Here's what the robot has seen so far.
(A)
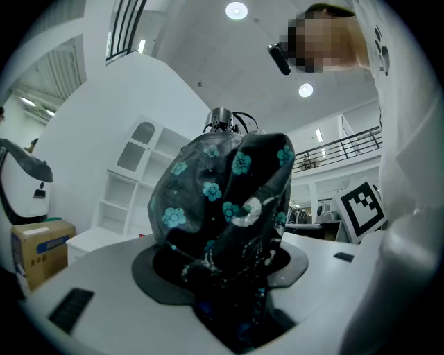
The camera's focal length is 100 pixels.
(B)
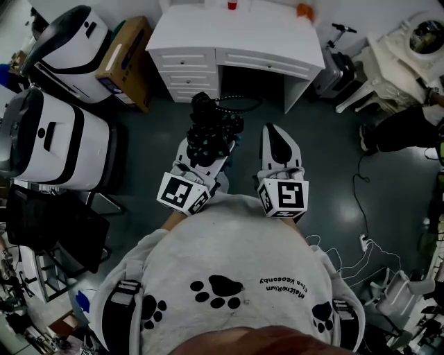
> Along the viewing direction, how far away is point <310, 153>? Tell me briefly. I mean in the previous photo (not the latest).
The camera is 3.4 m from point <310, 153>.
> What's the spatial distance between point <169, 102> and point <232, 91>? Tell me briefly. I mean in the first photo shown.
~2.9 m
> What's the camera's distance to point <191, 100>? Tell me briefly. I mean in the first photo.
It's about 1.7 m away.
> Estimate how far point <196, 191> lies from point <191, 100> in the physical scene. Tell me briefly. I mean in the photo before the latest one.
roughly 2.3 m
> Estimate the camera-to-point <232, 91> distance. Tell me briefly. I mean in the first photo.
Roughly 3.2 m from the viewpoint.
